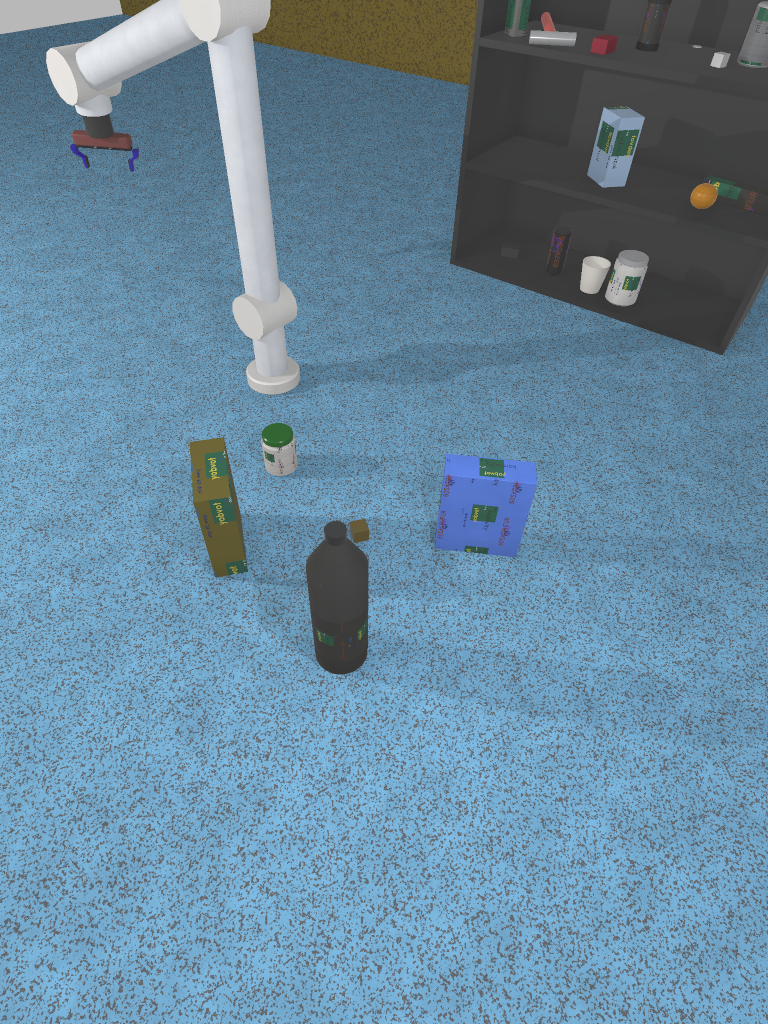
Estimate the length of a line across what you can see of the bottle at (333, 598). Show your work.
Actual span ~ 8.2 cm
Edges: (309, 598), (367, 598)
Span in pixels = 367 - 309 = 58 px
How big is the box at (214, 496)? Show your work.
Actual span ~ 24.7 cm
Edges: (202, 440), (231, 574)
Span in pixels = sqrt((231 - 202)**2 + (574 - 440)**2) = 137 px
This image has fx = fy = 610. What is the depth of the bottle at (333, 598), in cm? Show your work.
Distance from the camera = focal length * actual span / span in pixels = 610 * 8.2 / 58 = 86.2 cm
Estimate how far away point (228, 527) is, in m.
1.04
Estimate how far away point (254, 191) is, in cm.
118.1
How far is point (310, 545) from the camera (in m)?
1.18
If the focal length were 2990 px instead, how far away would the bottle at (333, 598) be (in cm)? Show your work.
Distance from the camera = focal length * actual span / span in pixels = 2990 * 8.2 / 58 = 422.7 cm
